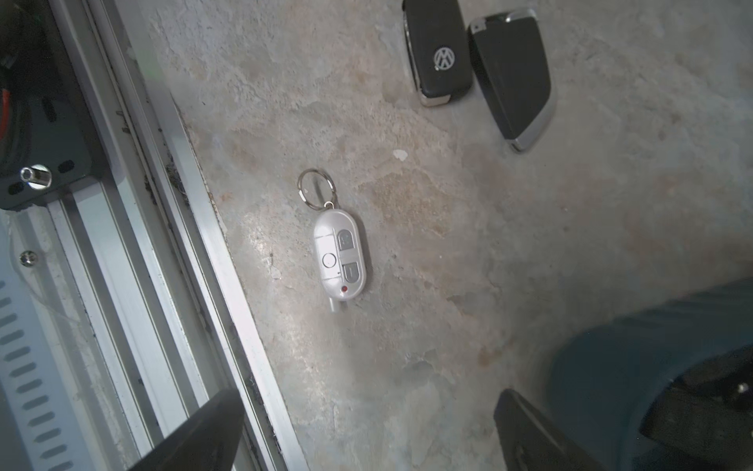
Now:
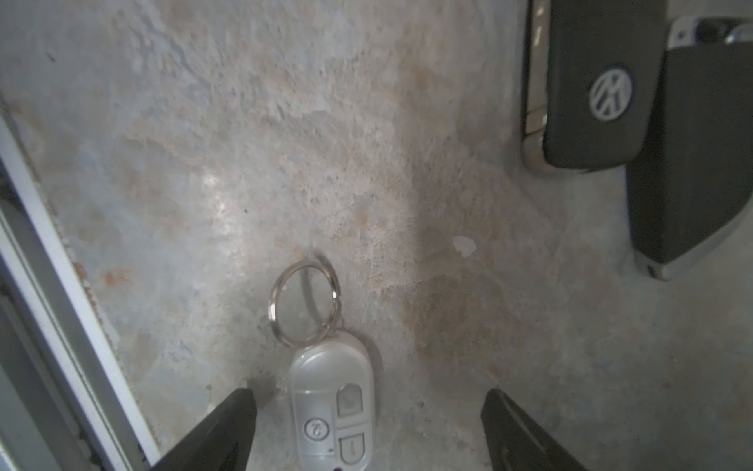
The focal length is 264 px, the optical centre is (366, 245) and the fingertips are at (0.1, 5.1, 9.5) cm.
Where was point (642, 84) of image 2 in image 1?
[458, 51]
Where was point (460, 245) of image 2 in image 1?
[398, 154]
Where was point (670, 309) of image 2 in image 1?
[548, 175]
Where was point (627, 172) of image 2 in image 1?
[486, 99]
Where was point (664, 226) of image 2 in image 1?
[505, 118]
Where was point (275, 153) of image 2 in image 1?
[296, 124]
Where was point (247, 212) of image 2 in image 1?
[285, 155]
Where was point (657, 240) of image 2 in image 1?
[506, 127]
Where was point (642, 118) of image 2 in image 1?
[465, 65]
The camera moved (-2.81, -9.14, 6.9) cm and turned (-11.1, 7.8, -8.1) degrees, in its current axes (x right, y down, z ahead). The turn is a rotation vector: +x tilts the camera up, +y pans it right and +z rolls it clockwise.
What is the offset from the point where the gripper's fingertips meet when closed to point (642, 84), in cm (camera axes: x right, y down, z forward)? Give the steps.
Same point in image 1: (458, 51)
Lens distortion: small
With the camera's turn undone = (458, 51) rotated by (11.1, -7.8, 8.1) degrees = (465, -13)
Shift in x = 465 − 642 = -177 px
Pixels from centre = 465 − 366 = 99 px
Depth = (focal length × move right − pixels from centre × move ahead) ÷ shift = (264 × (-2.81) − 99 × 6.9) ÷ (-177) = (-741.84 − 683.1) ÷ (-177) = -1424.94 ÷ (-177) = 8.1 cm
Right of the camera ≈ 8.5 cm
Down from the camera ≈ -4.6 cm
Offset = (right, down, depth) − fingertips = (8.5, -4.6, 8.1) − (0.1, 5.1, 9.5) = (8.4, -9.7, -1.4) cm
Would the fingertips close on that exact spot? no
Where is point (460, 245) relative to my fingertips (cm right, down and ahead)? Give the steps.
Same point in image 1: (398, 154)
Lens distortion: small
With the camera's turn undone = (398, 154) rotated by (11.1, -7.8, 8.1) degrees = (380, 97)
Shift in y = 97 − 245 = -148 px
Pixels from centre = 97 − 245 = -148 px
Depth = (focal length × move down − pixels from centre × move ahead) ÷ shift = (264 × (-9.14) − (-148) × 6.9) ÷ (-148) = (-2412.96 − (-1021.2)) ÷ (-148) = -1391.76 ÷ (-148) = 9.4 cm
Right of the camera = (x − centre x) × depth ÷ focal length = (460 − 366) × 9.4 ÷ 264 = 3.3 cm
Down from the camera = (y − centre y) × depth ÷ focal length = (245 − 245) × 9.4 ÷ 264 = 0.0 cm
Offset = (right, down, depth) − fingertips = (3.3, 0.0, 9.4) − (0.1, 5.1, 9.5) = (3.2, -5.1, -0.1) cm
Would the fingertips close on that exact spot? no
